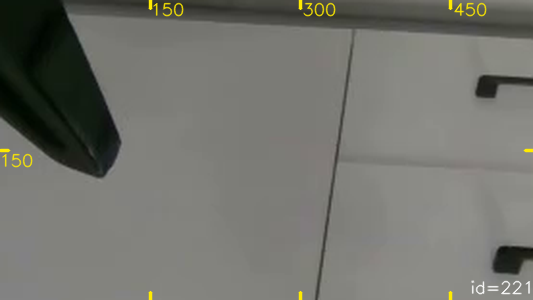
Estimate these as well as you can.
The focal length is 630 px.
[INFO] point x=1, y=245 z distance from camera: 54.7 cm.
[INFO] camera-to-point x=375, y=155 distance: 57.1 cm.
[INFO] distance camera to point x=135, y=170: 58.8 cm.
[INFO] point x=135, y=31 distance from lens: 74.1 cm.
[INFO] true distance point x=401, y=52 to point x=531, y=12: 22.0 cm.
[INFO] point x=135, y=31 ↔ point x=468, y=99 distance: 37.8 cm.
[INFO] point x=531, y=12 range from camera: 75.7 cm.
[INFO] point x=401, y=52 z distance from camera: 67.6 cm.
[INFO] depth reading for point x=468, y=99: 61.5 cm.
